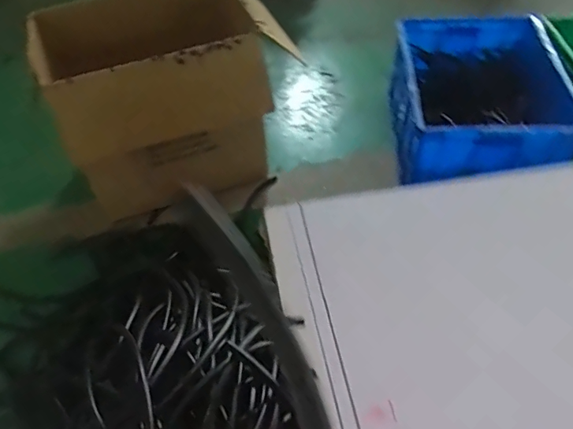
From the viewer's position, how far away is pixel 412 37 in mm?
1499

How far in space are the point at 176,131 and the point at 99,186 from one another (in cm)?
32.4

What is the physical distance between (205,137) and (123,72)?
0.974 feet

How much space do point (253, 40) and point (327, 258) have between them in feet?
1.76

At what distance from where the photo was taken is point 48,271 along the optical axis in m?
1.32

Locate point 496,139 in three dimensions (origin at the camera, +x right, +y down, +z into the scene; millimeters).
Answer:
(512, -185, 1223)

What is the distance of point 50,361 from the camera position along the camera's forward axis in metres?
1.13

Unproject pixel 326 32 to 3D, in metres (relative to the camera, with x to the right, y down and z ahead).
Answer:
(0.162, -0.755, 1.990)

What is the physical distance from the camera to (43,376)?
3.597 ft

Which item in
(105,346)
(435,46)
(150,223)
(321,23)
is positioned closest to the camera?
(105,346)

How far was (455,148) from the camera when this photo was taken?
1240 mm

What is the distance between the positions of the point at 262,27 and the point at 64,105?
1.647 ft

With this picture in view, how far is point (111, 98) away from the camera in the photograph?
1.09 metres

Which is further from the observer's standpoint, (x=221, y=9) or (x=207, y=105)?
(x=221, y=9)

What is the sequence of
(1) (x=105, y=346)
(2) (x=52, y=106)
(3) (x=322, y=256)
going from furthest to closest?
(2) (x=52, y=106), (3) (x=322, y=256), (1) (x=105, y=346)

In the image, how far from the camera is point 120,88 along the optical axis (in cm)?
106.9

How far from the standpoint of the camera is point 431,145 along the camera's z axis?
1261 millimetres

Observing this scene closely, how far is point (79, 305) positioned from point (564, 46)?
1.49 meters

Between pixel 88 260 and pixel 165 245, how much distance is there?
0.975 ft

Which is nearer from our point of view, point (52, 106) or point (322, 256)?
point (322, 256)

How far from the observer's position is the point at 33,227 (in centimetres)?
145.7

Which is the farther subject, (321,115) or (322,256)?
(321,115)

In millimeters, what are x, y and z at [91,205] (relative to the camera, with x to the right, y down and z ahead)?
(-601, -30, 1434)
